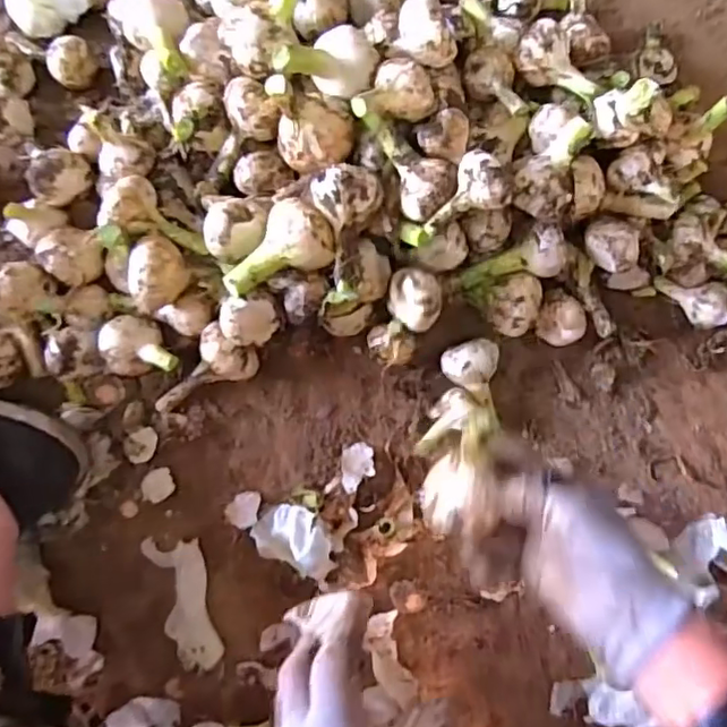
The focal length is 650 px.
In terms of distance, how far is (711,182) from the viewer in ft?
2.229

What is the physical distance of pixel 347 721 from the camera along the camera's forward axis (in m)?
0.311

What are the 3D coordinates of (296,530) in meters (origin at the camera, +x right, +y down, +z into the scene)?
(-0.057, 0.149, 0.580)

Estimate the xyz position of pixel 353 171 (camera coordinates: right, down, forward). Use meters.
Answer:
(-0.005, -0.151, 0.524)

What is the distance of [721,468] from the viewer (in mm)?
625

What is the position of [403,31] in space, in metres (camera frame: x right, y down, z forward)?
(0.036, -0.276, 0.550)

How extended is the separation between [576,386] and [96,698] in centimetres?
51.7

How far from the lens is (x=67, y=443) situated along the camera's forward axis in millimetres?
567

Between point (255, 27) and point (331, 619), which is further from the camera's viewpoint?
point (255, 27)

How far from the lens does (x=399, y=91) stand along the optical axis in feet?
1.706

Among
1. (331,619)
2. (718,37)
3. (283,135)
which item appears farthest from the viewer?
(718,37)

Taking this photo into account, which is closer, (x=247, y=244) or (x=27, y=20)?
(x=247, y=244)

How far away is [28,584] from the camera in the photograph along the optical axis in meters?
0.561

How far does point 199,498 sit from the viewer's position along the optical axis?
59.9 cm

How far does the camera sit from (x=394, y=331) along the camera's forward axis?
563 mm

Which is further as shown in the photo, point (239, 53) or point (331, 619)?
point (239, 53)

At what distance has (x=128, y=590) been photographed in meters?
0.588

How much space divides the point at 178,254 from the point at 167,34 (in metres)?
0.192

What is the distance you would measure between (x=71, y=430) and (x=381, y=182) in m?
0.337

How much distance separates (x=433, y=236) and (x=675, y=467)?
0.340m

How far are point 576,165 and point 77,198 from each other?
17.86 inches

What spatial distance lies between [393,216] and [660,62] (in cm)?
33.2

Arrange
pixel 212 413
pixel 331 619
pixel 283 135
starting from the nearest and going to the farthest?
pixel 331 619
pixel 283 135
pixel 212 413
